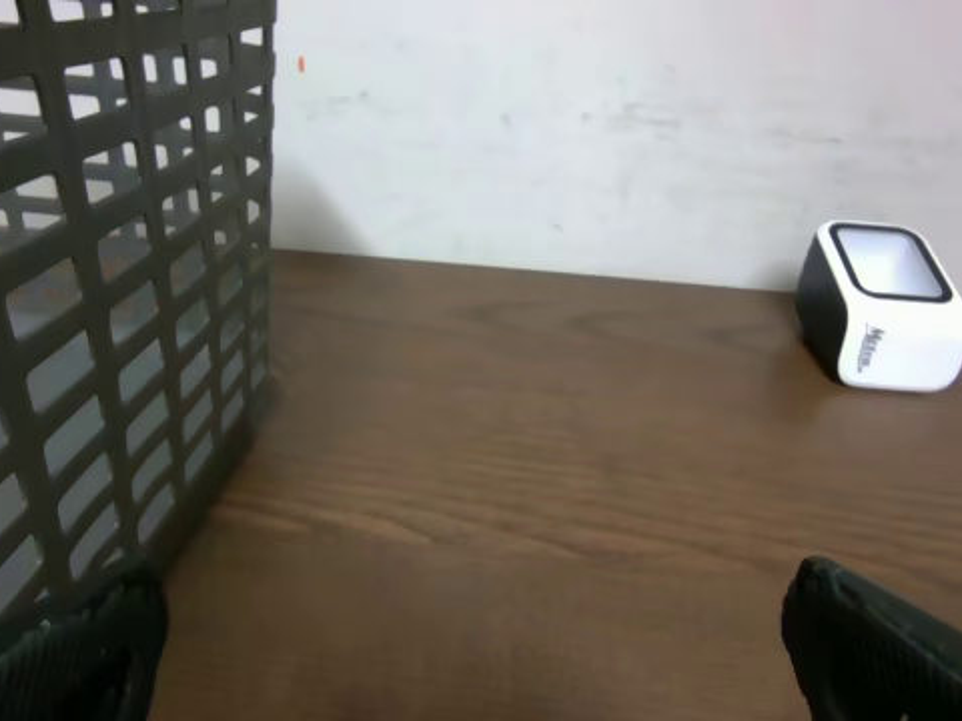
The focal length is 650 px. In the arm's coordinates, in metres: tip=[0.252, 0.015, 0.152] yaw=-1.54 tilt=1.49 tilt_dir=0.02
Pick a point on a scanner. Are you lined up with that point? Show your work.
Scanner: at (886, 307)
Going straight down, the gripper lands: below the image
Error right in the image ≈ 0.286 m
Error up in the image ≈ 0.328 m
Image right, in the arm's axes = (cos(yaw), sin(yaw)) = (cos(-1.54), sin(-1.54)) = (0.031, -1.000)
Image up, in the arm's axes = (-sin(yaw), cos(yaw)) = (1.000, 0.031)
Move = error right * image right + error up * image up = 0.286 * (0.031, -1.000) + 0.328 * (1.000, 0.031) = (0.337, -0.276) m
Goal = tip + move = (0.252, 0.015) + (0.337, -0.276) = (0.589, -0.261) m
Length of the move = sqrt(0.337^2 + (-0.276)^2) = 0.436 m
Lined up (within 0.02 m)? 0.436 >= 0.02, so no
